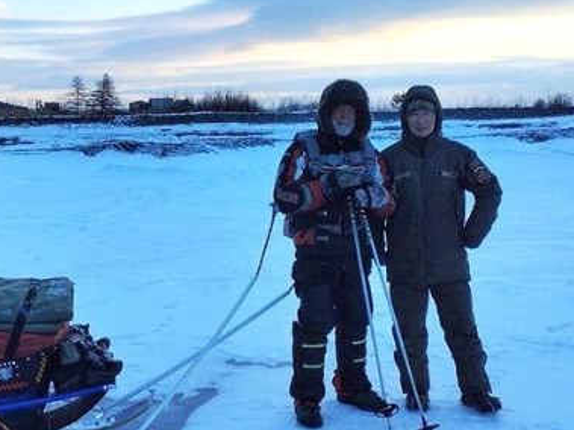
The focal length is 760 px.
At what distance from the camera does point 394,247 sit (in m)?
5.12

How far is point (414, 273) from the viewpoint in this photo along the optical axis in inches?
199

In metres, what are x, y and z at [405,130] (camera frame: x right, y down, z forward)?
(0.78, -0.56, 5.12)

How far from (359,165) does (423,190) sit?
482 millimetres

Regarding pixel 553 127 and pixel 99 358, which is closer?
pixel 99 358

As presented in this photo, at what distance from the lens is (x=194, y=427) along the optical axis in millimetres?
4960

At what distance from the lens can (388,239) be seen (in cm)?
516

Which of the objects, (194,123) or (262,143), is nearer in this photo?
(262,143)

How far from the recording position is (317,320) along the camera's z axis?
4.85m

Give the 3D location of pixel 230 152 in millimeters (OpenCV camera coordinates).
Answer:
(-1653, -1857, 22455)

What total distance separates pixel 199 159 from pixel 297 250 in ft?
54.1

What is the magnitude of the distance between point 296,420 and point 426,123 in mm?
2065

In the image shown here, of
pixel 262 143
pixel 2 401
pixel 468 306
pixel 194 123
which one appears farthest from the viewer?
pixel 194 123

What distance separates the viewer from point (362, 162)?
487 cm

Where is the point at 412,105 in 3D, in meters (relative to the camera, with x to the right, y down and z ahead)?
(0.80, -0.71, 4.97)

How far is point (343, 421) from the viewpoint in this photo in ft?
16.3

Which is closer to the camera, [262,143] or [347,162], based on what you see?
[347,162]

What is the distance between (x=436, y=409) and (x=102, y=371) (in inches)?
85.0

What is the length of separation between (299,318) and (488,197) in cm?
142

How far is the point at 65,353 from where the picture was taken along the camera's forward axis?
4.51m

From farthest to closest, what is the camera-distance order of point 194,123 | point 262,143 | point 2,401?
point 194,123 → point 262,143 → point 2,401

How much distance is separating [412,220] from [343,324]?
812mm

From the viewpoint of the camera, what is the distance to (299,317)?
4948 mm
